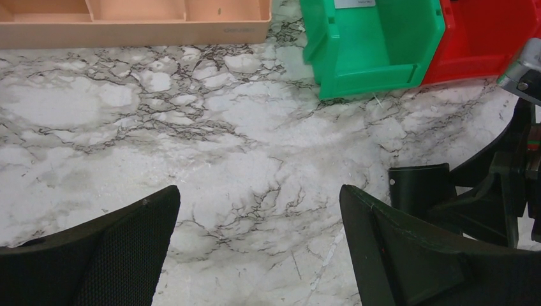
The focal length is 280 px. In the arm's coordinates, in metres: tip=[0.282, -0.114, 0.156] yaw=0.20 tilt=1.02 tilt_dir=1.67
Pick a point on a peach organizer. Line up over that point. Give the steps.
Peach organizer: at (42, 23)
Going straight down, the gripper lands at: (240, 192)
Gap right in the picture ≈ -0.178 m
Gap up in the picture ≈ 0.145 m
Picture right, in the arm's axes = (cos(yaw), sin(yaw)) = (cos(0.20), sin(0.20)) = (0.980, 0.199)
Picture up, in the arm's axes = (-sin(yaw), cos(yaw)) = (-0.199, 0.980)
Move = gap right × picture right + gap up × picture up = -0.178 × (0.980, 0.199) + 0.145 × (-0.199, 0.980) = (-0.203, 0.107) m
New position = tip + move = (0.282, -0.114) + (-0.203, 0.107) = (0.079, -0.007) m
Length of the move = √((-0.203)² + 0.107²) = 0.229 m
Already lined up (within 0.02 m)? 0.229 ≥ 0.02, so no
